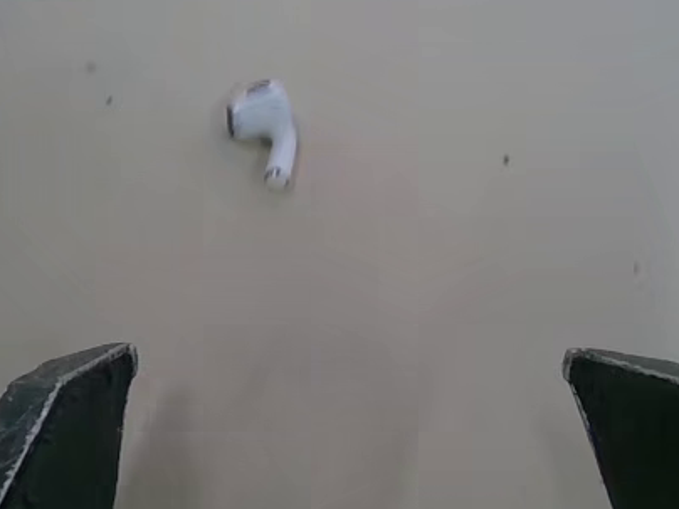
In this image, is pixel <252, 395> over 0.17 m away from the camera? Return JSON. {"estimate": false}
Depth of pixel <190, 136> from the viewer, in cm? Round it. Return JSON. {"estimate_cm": 15}
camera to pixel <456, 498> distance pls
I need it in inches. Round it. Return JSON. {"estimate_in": 4}
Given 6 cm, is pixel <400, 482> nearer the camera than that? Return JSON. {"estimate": false}
